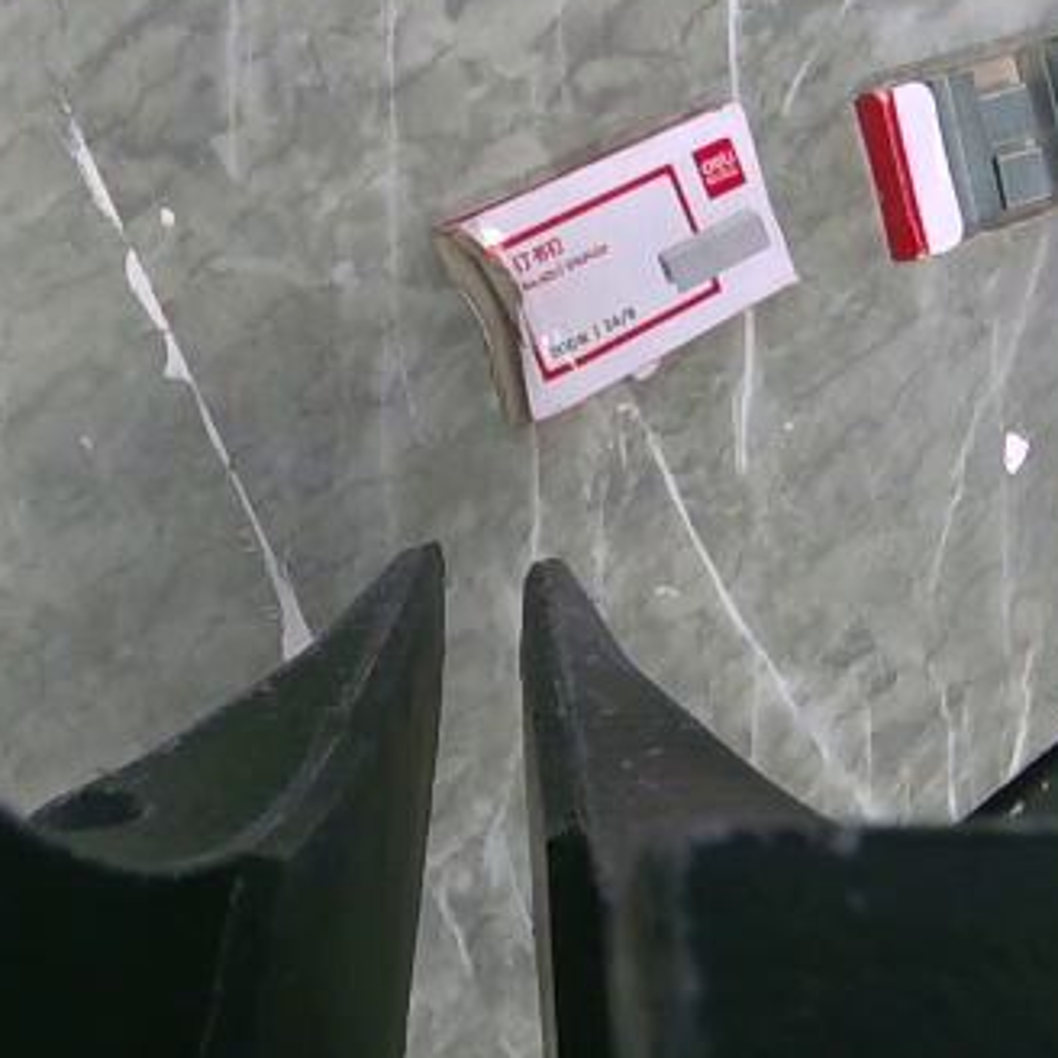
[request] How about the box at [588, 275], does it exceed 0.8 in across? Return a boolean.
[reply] true
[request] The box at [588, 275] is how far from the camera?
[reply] Depth: 23.3 cm.
